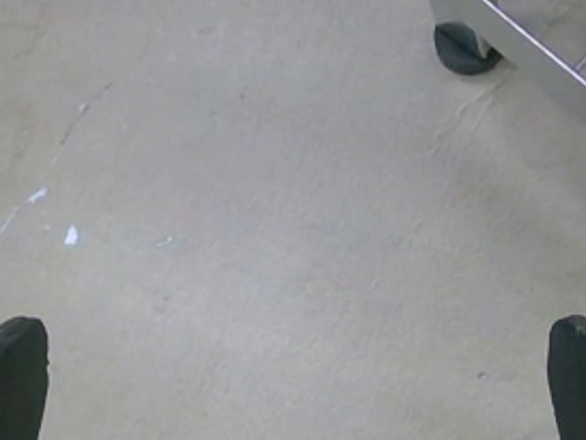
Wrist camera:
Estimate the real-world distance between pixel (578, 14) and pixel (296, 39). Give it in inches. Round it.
around 4 inches
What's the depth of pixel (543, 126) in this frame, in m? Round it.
around 0.27 metres
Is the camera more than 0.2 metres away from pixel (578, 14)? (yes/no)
yes
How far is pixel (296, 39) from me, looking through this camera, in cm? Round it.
around 29 centimetres
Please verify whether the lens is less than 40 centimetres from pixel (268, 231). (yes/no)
yes
